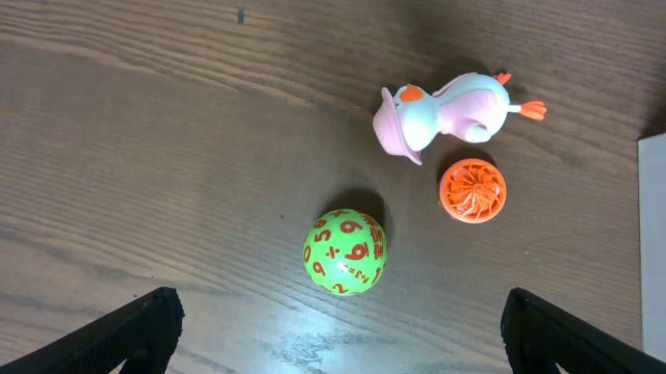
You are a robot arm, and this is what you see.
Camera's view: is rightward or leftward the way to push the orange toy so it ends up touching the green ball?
Leftward
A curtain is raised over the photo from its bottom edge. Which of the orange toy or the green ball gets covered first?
The green ball
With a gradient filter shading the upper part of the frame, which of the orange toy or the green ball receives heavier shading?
The orange toy
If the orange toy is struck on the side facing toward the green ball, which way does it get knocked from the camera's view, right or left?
Right
